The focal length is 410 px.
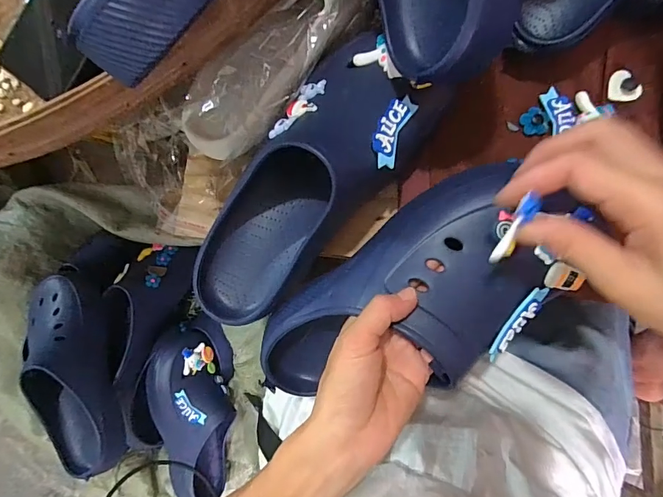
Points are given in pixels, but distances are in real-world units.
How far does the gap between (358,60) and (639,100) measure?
0.839 ft

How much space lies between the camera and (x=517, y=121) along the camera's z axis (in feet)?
1.24

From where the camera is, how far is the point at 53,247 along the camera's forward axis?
0.83 metres

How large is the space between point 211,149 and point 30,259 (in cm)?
65.3

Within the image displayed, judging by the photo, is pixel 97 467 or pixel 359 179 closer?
pixel 359 179

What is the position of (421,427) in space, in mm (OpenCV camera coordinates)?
(85, 169, 391)

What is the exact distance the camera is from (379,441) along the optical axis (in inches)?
10.12

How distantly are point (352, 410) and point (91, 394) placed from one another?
1.814ft

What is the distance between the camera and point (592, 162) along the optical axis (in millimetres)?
200

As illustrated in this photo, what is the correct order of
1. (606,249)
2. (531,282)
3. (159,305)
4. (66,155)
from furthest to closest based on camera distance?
(66,155) → (159,305) → (531,282) → (606,249)

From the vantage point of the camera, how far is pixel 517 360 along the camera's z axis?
1.526 ft

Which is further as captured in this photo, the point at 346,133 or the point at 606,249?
the point at 346,133

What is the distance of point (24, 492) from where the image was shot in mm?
1184

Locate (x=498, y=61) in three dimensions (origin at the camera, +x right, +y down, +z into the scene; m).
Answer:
(0.158, -0.177, 0.392)

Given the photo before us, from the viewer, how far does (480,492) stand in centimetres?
35.2

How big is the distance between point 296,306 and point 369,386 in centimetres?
11.3

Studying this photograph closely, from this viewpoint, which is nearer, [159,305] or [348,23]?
[348,23]

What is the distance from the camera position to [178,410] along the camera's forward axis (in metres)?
0.66

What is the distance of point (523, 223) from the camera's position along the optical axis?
22.8 centimetres

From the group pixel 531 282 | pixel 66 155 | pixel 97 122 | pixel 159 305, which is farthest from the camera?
pixel 66 155

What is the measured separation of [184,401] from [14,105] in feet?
1.55

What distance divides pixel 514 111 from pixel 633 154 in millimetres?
204

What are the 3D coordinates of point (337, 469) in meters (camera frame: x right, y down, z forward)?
(0.004, 0.136, 0.254)
